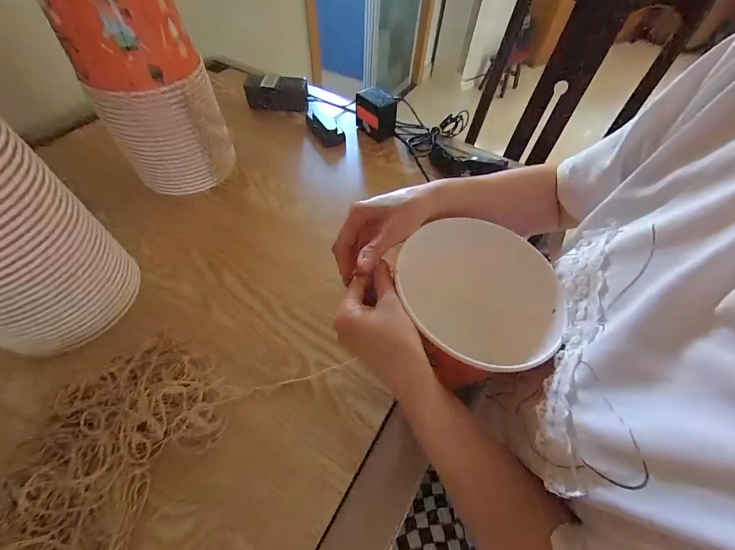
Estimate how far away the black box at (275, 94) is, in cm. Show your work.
Opposite edges: (243, 89), (308, 94)
Actual span ≈ 13.8 cm
Span in pixels = √((308 − 243)² + (94 − 89)²) = 65 px
Focal length ≈ 310 px
Distance from the camera = focal length × actual span / span in pixels = 310 × 13.8 / 65 = 65.8 cm
